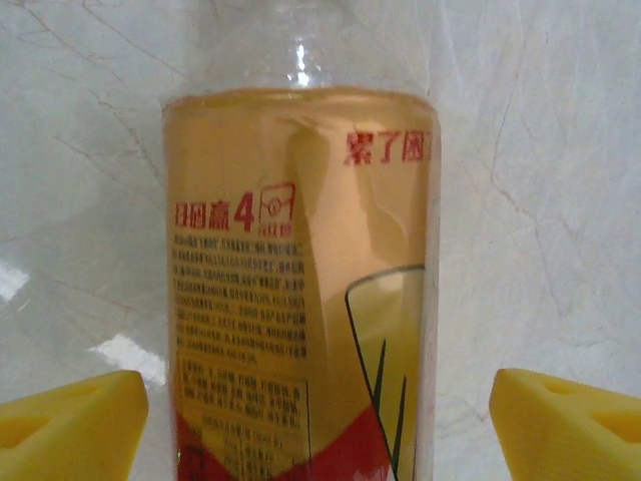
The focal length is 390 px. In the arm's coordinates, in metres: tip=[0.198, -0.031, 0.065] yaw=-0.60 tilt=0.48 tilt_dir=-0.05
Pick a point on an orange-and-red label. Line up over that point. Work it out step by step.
Orange-and-red label: pixel (301, 302)
Spot straight below the gripper: (318, 390)
Error right in the image: about -0.010 m
Error up in the image: about 0.029 m
Image right, in the arm's axes = (cos(yaw), sin(yaw)) = (cos(-0.60), sin(-0.60)) = (0.825, -0.565)
Image up, in the arm's axes = (-sin(yaw), cos(yaw)) = (0.565, 0.825)
Move = error right * image right + error up * image up = -0.010 * (0.825, -0.565) + 0.029 * (0.565, 0.825) = (0.008, 0.030) m
Goal = tip + move = (0.198, -0.031) + (0.008, 0.030) = (0.206, -0.001) m
Distance to move = sqrt(0.008^2 + 0.030^2) = 0.031 m
Lined up before moving (within 0.02 m)? 0.031 >= 0.02, so no
